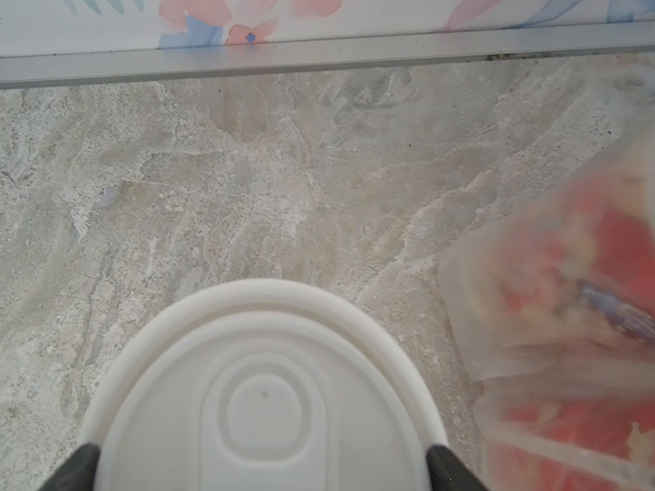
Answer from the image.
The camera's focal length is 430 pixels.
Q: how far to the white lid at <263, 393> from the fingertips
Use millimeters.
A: 16
